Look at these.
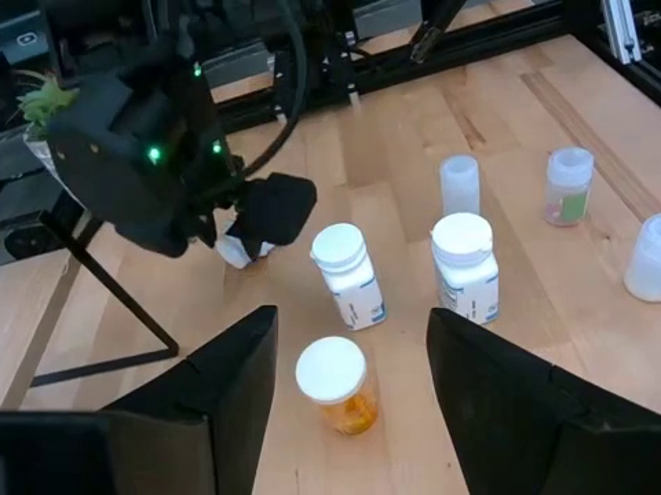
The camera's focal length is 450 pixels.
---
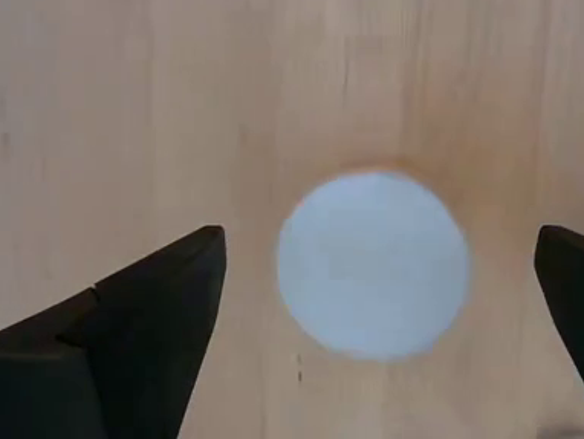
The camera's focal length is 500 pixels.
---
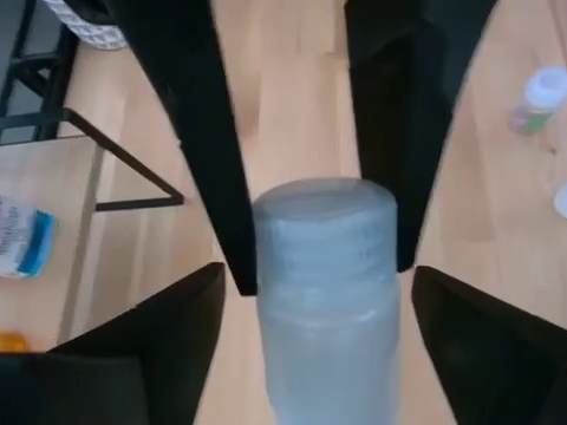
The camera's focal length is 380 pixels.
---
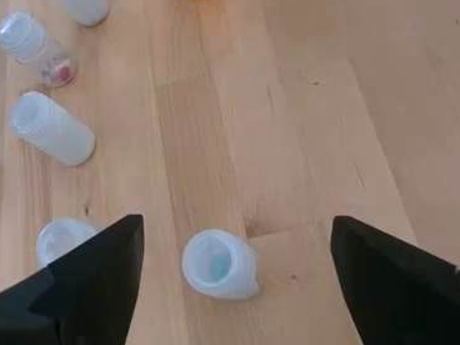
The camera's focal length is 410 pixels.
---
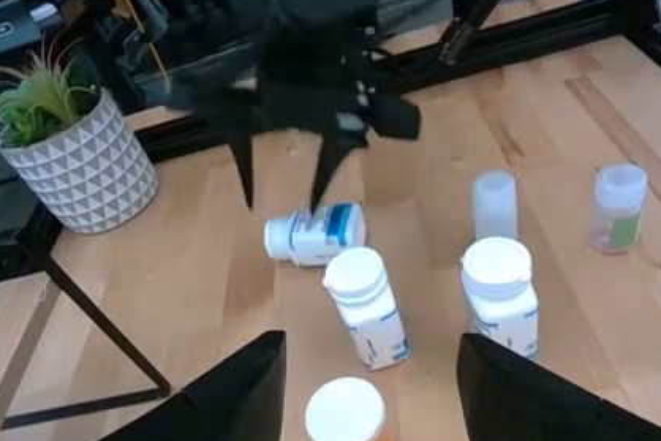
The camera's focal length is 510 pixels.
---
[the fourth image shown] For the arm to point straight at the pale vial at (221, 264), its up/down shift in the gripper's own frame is 6.2 cm down.
